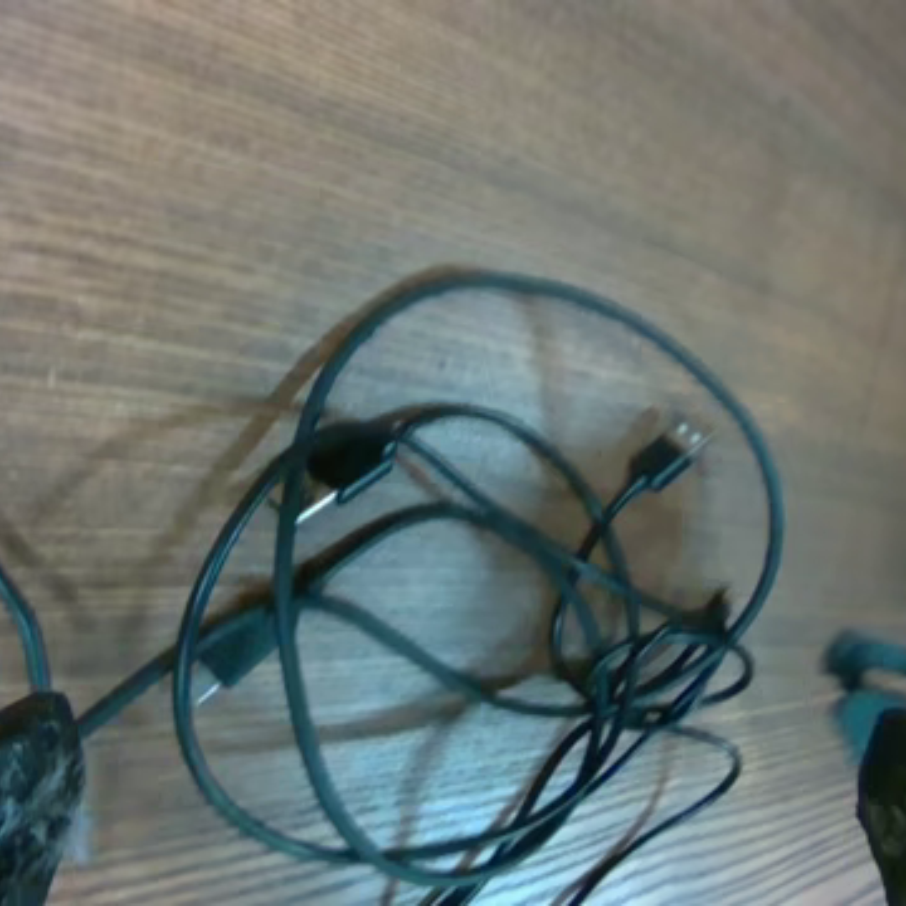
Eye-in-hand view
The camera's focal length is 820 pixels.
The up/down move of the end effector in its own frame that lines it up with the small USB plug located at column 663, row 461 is 5.4 cm down.
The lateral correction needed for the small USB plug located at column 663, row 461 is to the right.
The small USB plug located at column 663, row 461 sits 28.3 cm from the camera.
